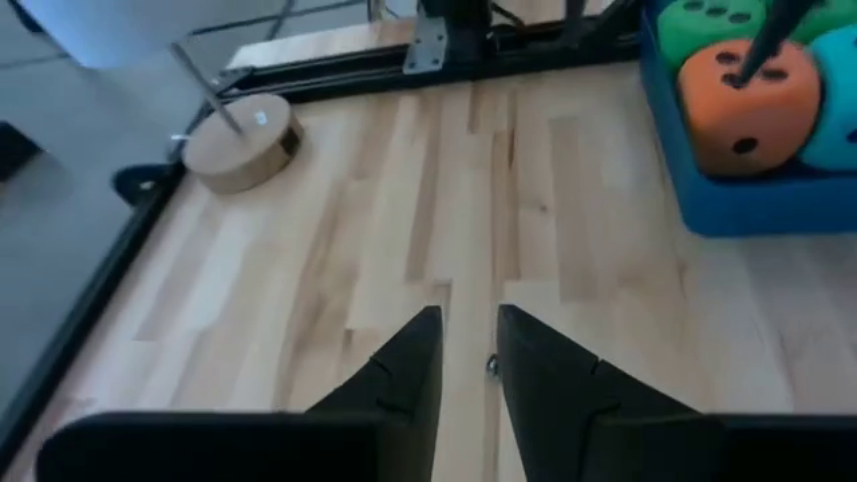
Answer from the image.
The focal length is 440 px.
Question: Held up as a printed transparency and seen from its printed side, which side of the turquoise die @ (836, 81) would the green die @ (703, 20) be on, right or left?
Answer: Left.

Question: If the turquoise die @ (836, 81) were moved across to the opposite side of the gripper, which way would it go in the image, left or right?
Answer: Left.

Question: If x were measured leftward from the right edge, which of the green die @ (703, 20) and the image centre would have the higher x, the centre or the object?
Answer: The centre.

